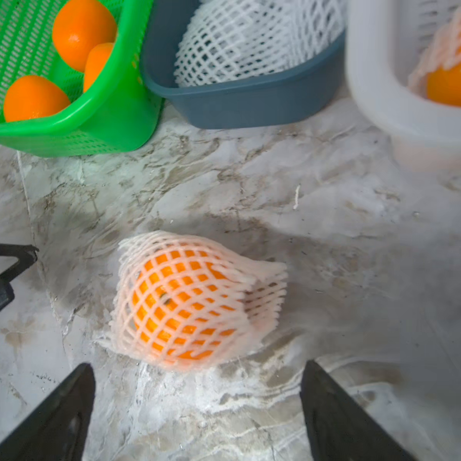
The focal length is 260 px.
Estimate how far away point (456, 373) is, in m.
0.142
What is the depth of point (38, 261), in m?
0.307
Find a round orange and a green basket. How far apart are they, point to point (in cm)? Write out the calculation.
Round orange: at (35, 98), depth ≈ 28.5 cm
Green basket: at (109, 117), depth ≈ 22.0 cm
Offset in the image plane ≈ 11.4 cm
Depth offset = 28.5 − 22.0 = 6.5 cm
Straight-line distance = √(offset in the image plane² + depth offset²) = √(11.4² + 6.5²) = 13.1 cm
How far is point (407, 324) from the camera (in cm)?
15.5
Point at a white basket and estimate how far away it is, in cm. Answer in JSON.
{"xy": [388, 53], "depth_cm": 9.6}
